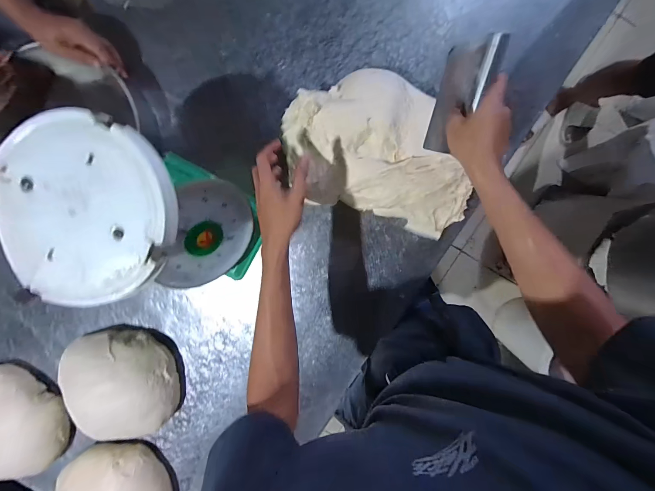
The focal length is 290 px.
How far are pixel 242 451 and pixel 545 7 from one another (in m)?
0.86

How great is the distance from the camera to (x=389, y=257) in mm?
619

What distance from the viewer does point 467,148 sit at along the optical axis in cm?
36.6

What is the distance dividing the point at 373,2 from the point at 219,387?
2.808 ft

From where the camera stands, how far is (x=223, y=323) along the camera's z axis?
64.0 cm

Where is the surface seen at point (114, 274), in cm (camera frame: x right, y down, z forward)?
(-26.4, 3.7, 36.2)

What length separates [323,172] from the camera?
20.80 inches

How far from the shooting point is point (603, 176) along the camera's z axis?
1.16 meters

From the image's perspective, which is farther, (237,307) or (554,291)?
(237,307)

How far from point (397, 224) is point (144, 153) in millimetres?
455

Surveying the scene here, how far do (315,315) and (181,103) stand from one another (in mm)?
521

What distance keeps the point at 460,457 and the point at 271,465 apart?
0.18 metres

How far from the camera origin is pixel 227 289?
62.9 cm

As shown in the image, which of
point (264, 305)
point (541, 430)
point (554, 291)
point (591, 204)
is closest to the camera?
point (541, 430)

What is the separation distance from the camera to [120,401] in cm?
58.5

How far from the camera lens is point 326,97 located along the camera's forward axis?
511 mm

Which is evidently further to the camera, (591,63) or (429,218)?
(591,63)

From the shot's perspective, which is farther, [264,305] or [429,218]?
[429,218]

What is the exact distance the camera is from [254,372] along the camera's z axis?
0.41 m

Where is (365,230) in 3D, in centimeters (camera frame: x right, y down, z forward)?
(8.0, -3.2, 61.0)

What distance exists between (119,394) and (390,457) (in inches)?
22.64

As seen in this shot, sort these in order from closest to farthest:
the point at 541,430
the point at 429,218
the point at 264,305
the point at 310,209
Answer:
the point at 541,430 → the point at 264,305 → the point at 429,218 → the point at 310,209

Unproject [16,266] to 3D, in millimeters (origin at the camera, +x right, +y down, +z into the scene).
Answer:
(-395, 26, 370)
